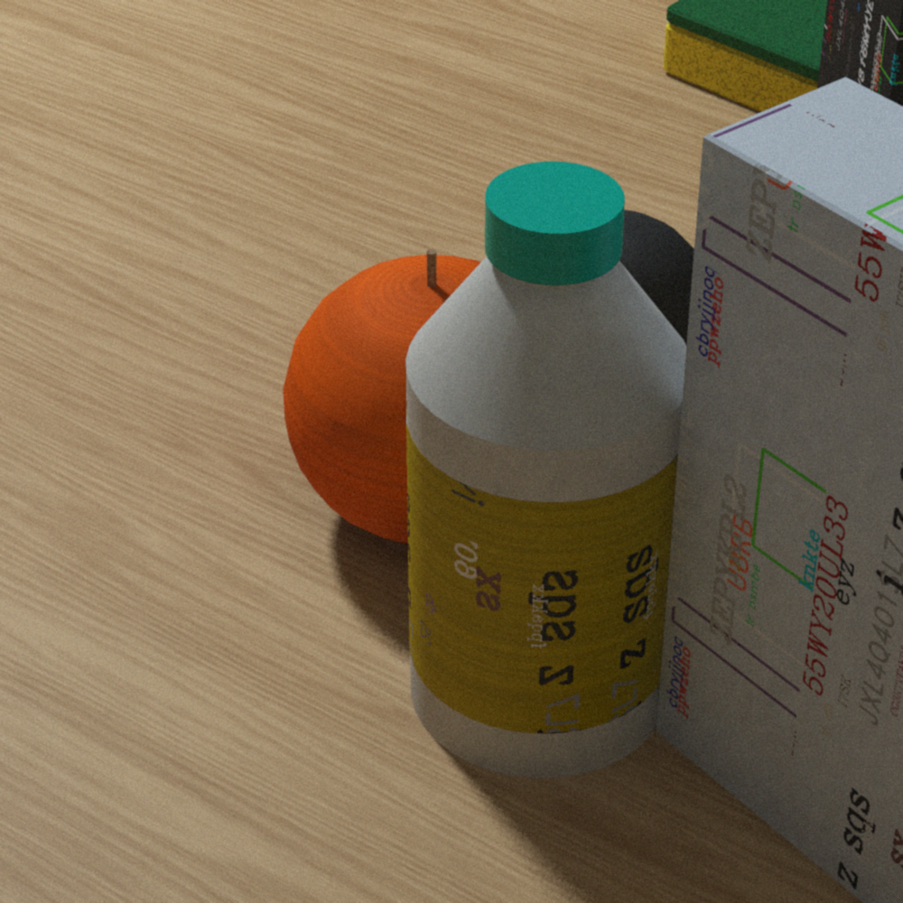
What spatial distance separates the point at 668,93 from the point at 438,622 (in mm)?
345

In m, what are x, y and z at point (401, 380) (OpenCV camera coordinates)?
(-0.013, -0.018, 0.564)

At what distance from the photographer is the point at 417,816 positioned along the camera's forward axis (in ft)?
1.745

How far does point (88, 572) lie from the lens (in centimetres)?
60.2

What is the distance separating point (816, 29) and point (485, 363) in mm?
361

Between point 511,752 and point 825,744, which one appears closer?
point 825,744

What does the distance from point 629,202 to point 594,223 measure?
0.287 meters

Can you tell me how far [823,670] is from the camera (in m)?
0.488

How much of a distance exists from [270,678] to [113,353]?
0.509 ft

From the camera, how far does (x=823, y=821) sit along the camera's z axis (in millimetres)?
510

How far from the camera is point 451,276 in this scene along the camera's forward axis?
58.4 cm

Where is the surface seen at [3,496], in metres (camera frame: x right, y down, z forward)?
(-0.126, 0.013, 0.629)

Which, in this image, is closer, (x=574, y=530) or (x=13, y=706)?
(x=574, y=530)

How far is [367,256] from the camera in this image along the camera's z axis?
0.728 metres

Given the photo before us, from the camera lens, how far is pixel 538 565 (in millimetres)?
501

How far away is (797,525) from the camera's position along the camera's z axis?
0.476 m

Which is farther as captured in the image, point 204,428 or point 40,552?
point 204,428
